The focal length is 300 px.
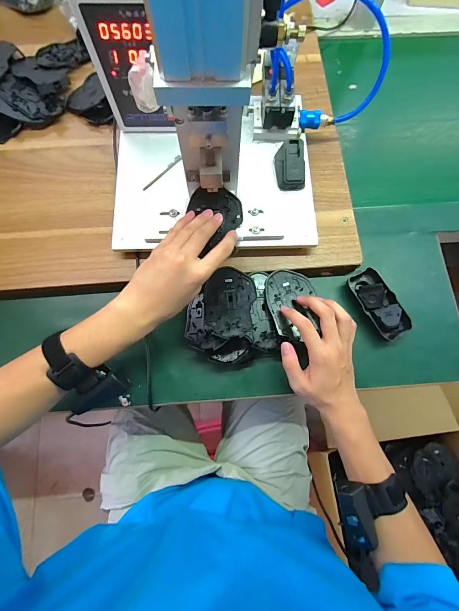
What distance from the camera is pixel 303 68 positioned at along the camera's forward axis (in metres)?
0.563

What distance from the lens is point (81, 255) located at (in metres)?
0.464

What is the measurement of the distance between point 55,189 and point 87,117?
145 mm

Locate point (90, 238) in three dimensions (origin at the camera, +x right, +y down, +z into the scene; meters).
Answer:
(-0.219, -0.106, 0.471)

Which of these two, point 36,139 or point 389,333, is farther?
point 36,139

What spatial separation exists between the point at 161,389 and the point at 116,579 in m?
0.206

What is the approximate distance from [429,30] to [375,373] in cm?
72.7

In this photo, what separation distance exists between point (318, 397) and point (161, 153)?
1.486ft

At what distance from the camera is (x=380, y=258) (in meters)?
0.493

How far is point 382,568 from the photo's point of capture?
358 mm

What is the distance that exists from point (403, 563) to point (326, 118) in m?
0.610

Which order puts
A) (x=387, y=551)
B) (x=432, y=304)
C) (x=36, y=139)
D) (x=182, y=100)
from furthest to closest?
(x=36, y=139), (x=432, y=304), (x=387, y=551), (x=182, y=100)

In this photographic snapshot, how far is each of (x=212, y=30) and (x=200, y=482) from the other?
23.20 inches

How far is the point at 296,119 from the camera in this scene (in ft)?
1.527

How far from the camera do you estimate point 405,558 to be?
351mm

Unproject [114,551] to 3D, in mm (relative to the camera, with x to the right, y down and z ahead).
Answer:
(-135, 290, 353)

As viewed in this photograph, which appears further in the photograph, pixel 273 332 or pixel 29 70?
pixel 29 70

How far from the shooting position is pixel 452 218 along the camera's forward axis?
20.02 inches

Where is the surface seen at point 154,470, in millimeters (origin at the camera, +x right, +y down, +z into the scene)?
(-135, 295, 535)

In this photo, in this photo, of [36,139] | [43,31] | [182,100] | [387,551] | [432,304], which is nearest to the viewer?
[182,100]

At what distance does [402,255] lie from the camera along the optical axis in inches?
19.34

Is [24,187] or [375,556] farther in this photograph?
[24,187]

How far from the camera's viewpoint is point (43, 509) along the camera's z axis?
1055 millimetres
